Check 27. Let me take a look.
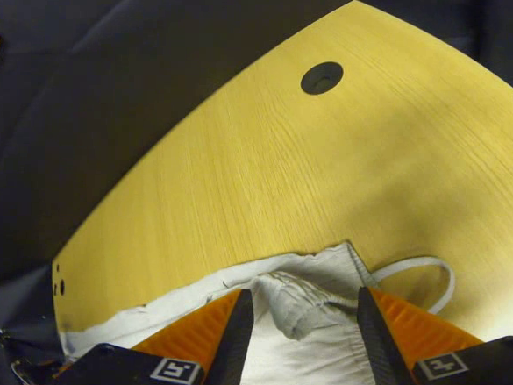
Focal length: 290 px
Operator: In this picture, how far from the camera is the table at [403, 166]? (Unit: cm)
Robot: It's roughly 20.7 centimeters from the lens.
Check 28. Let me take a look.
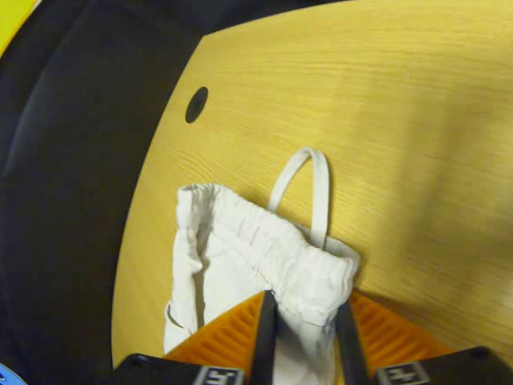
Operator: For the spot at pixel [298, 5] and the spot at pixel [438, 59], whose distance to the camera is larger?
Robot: The spot at pixel [298, 5], I'd say.
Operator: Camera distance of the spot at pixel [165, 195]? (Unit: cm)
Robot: Close to 35.1 centimeters.
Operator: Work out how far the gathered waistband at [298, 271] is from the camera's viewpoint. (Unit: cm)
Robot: Depth: 12.4 centimeters.
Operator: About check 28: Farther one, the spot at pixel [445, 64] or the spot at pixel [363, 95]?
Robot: The spot at pixel [363, 95] is farther.
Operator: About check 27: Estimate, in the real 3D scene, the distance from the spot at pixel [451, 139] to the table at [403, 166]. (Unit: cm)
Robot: Roughly 5.0 centimeters.
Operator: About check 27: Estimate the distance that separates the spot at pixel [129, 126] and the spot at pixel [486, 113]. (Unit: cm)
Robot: About 49.1 centimeters apart.
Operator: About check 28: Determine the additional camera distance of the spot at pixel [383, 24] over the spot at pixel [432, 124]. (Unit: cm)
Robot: Estimated 3.8 centimeters.
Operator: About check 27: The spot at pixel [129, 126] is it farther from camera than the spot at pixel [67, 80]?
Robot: Yes.
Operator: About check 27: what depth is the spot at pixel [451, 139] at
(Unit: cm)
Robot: Depth: 18.8 centimeters.
